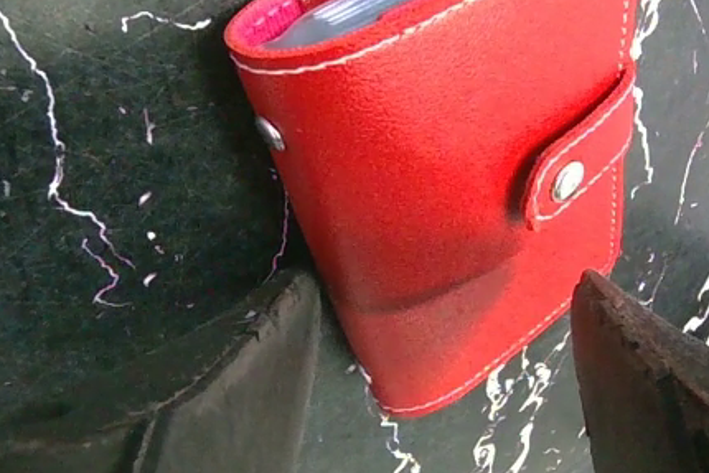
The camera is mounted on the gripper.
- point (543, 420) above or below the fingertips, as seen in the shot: below
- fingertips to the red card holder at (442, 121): 41mm
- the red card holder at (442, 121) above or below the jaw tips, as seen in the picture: above
